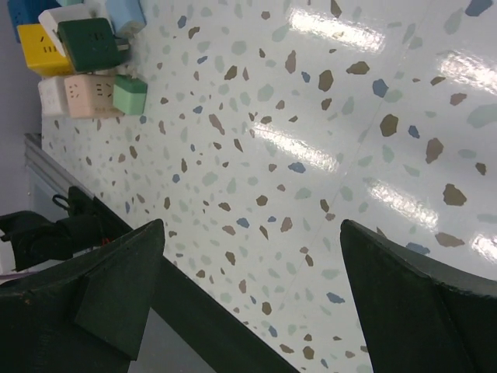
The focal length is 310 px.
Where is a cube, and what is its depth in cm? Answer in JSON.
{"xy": [45, 61], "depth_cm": 42.8}
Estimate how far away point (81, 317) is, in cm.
7.8
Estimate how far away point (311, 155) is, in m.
0.31
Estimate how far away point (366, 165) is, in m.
0.28
